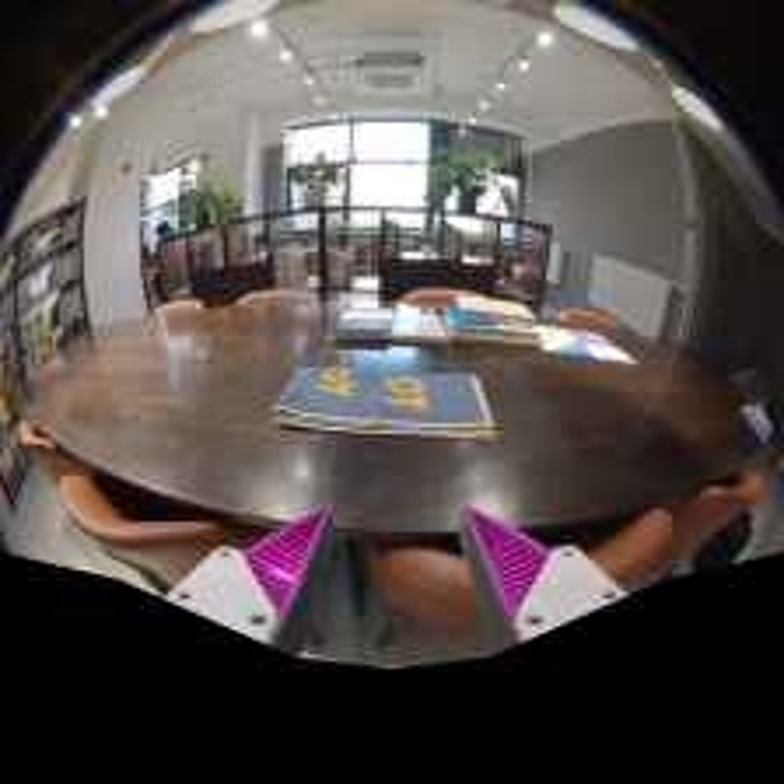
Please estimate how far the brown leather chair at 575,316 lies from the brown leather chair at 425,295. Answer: Approximately 69.5 cm.
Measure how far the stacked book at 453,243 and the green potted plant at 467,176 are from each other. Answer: Roughly 47.8 cm.
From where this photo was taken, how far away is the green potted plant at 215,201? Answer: Looks like 166.2 cm.
